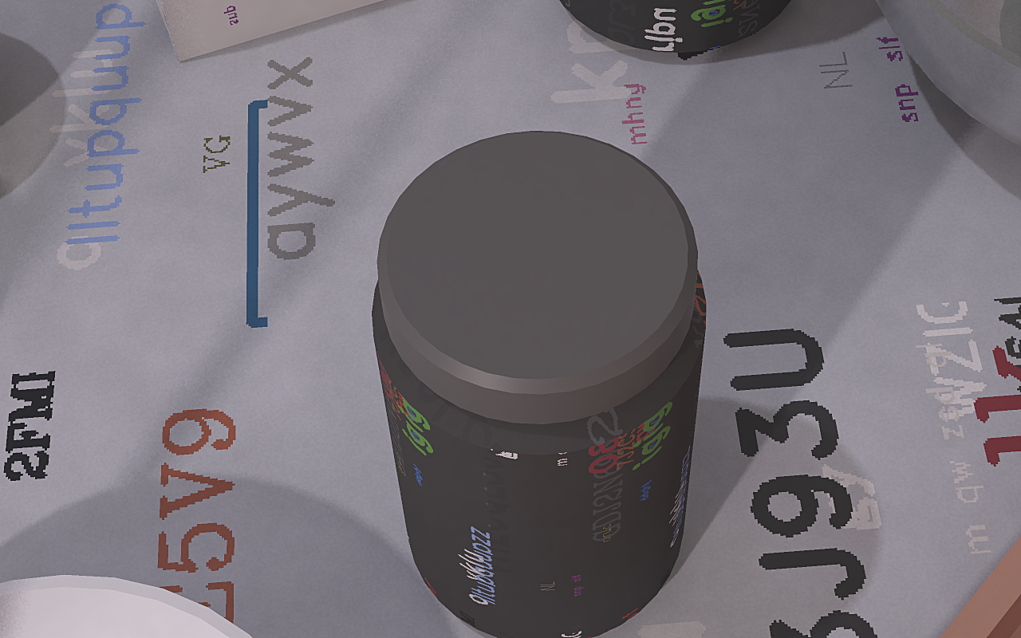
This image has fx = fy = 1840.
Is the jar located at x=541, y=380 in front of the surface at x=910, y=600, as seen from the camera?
Yes.
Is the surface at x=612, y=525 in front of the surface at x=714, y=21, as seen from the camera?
Yes.
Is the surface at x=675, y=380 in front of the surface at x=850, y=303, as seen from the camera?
Yes.
